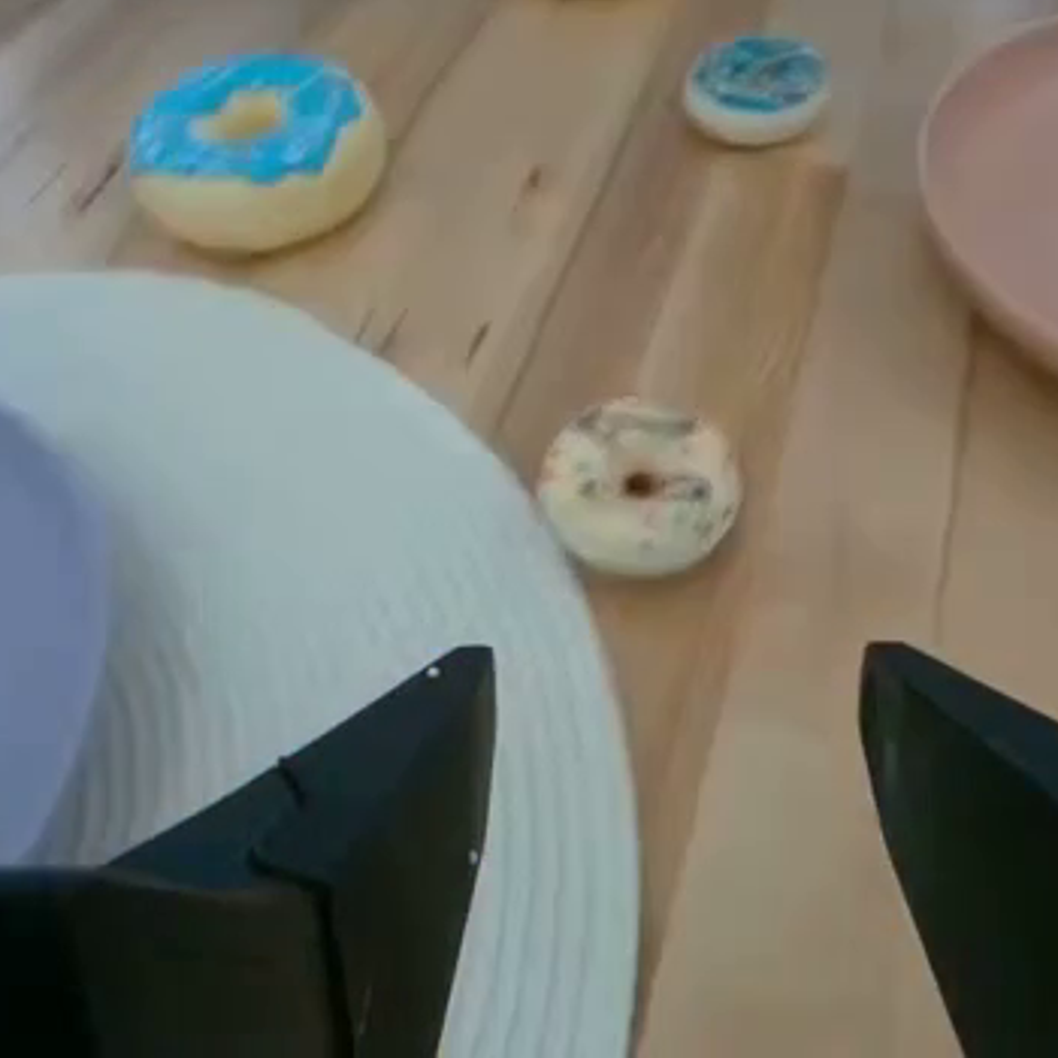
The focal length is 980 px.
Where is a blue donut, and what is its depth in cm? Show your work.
Position in the image: (318, 92)
Edges: (137, 119), (358, 119)
Size in the image = 358 - 137 = 221 px
True size ≈ 7.1 cm
Depth = focal length × true size / size in the image = 980 × 7.1 / 221 = 31.5 cm
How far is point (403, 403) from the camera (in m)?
0.269
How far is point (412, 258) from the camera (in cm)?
30.9
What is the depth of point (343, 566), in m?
0.238
